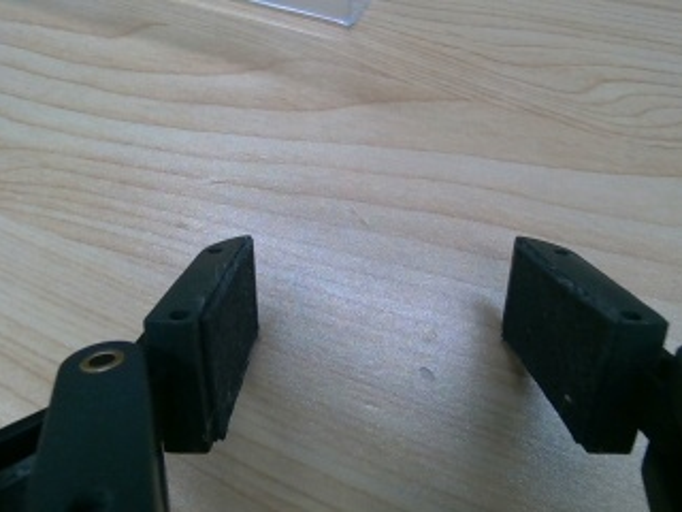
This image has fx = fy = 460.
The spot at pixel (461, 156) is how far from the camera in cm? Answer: around 13.3 cm
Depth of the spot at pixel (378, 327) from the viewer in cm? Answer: around 10.8 cm
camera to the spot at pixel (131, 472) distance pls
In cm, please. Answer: around 4.6 cm
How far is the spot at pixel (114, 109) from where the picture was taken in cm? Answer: around 14.3 cm
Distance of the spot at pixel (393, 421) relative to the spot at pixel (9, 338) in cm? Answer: around 9.0 cm
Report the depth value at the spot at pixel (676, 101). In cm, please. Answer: around 14.3 cm
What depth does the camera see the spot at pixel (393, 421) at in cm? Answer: around 9.8 cm
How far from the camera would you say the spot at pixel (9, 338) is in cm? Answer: around 10.8 cm
